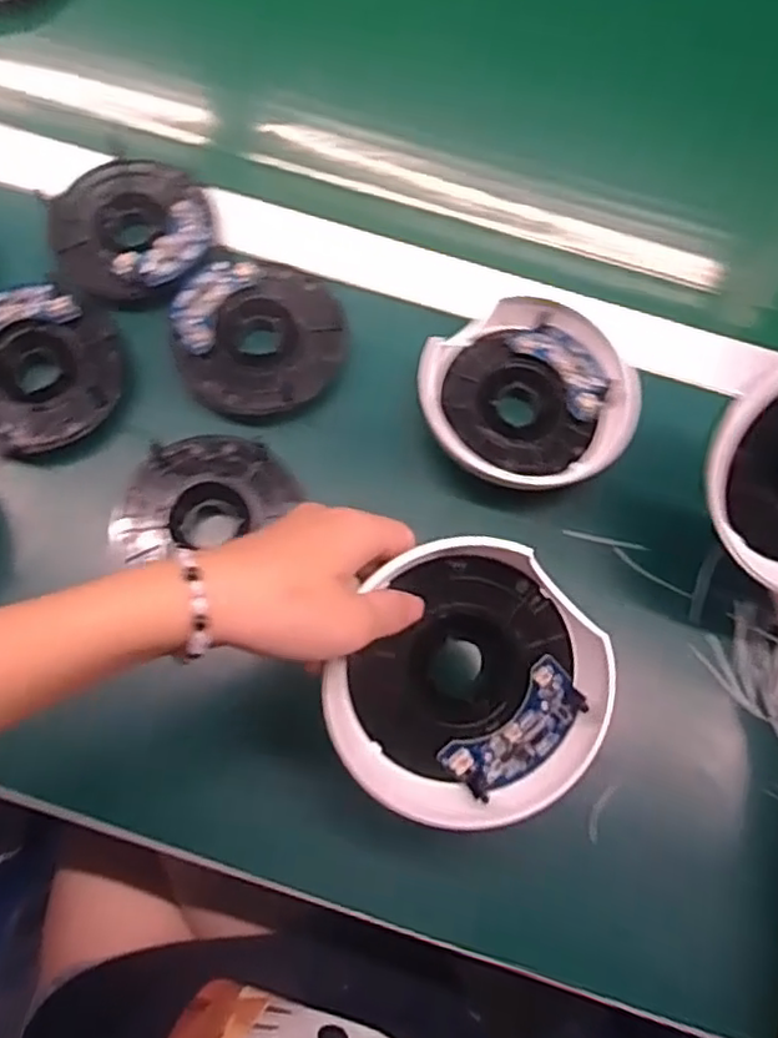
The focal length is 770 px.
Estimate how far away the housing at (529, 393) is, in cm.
45.1
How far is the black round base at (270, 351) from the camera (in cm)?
45.7
